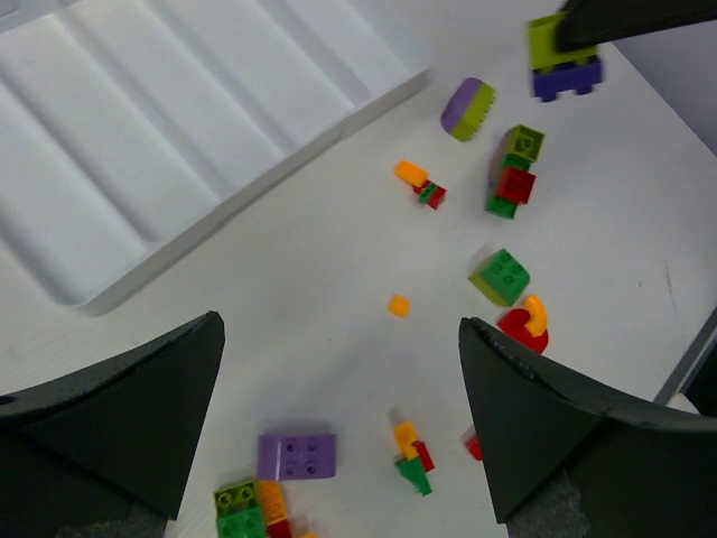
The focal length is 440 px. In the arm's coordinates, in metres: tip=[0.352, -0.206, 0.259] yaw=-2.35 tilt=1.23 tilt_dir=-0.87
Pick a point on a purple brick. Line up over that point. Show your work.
Purple brick: pixel (287, 456)
Spot straight below the gripper: (278, 383)
Gap right in the image ≈ 0.008 m
Gap up in the image ≈ -0.057 m
Image right, in the arm's axes = (cos(yaw), sin(yaw)) = (cos(-2.35), sin(-2.35)) = (-0.703, -0.711)
Image up, in the arm's axes = (-sin(yaw), cos(yaw)) = (0.711, -0.703)
Move = gap right · image right + gap up · image up = 0.008 · (-0.703, -0.711) + (-0.057) · (0.711, -0.703) = (-0.046, 0.034) m
Target = tip + move = (0.352, -0.206) + (-0.046, 0.034) = (0.306, -0.172) m
Distance to move = √((-0.046)² + 0.034²) = 0.057 m
Lined up to begin with (within 0.02 m)? 0.057 ≥ 0.02, so no
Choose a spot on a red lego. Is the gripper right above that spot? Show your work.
Red lego: pixel (517, 182)
Spot straight below the gripper: (278, 383)
Gap right in the image ≈ 0.231 m
Gap up in the image ≈ 0.210 m
Image right, in the arm's axes = (cos(yaw), sin(yaw)) = (cos(-2.35), sin(-2.35)) = (-0.703, -0.711)
Image up, in the arm's axes = (-sin(yaw), cos(yaw)) = (0.711, -0.703)
Move = gap right · image right + gap up · image up = 0.231 · (-0.703, -0.711) + 0.210 · (0.711, -0.703) = (-0.013, -0.312) m
Target = tip + move = (0.352, -0.206) + (-0.013, -0.312) = (0.339, -0.518) m
Distance to move = √((-0.013)² + (-0.312)²) = 0.312 m
Lined up (within 0.02 m)? 0.312 ≥ 0.02, so no
